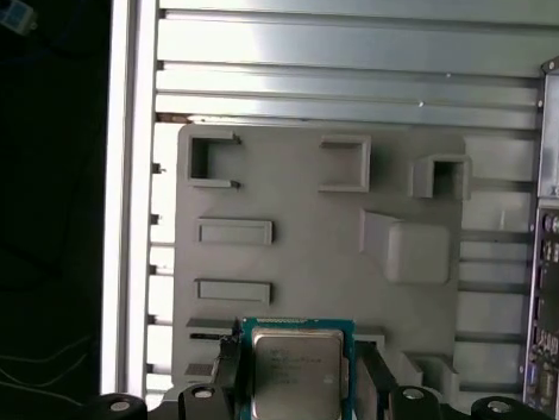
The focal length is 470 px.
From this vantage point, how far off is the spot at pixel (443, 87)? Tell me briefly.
It's about 35.8 cm away.

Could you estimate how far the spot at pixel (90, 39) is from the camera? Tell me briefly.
I'd estimate 119.0 cm.

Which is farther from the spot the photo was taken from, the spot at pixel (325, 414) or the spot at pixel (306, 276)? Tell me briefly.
The spot at pixel (306, 276) is further away.

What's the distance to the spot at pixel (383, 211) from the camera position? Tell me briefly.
The spot at pixel (383, 211) sits about 35.7 cm away.

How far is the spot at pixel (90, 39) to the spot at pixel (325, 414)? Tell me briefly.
125.2 cm

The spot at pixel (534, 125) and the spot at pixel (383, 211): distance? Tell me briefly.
They're about 13.2 cm apart.

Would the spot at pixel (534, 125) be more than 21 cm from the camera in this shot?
yep

